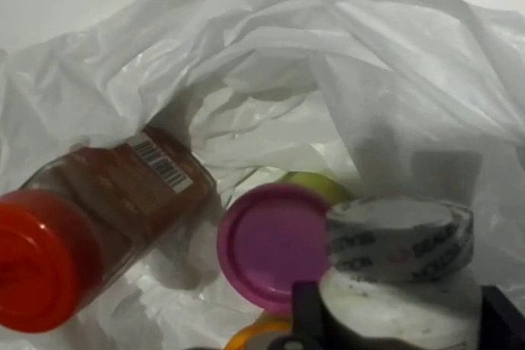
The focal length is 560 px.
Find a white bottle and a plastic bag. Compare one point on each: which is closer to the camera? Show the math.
White bottle: at (400, 286), depth ≈ 14.1 cm
Plastic bag: at (403, 90), depth ≈ 19.3 cm
Compare the depths: 14.1 < 19.3
Closer: white bottle
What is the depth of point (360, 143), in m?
0.20
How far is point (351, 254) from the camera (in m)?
0.14
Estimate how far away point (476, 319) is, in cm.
14.5
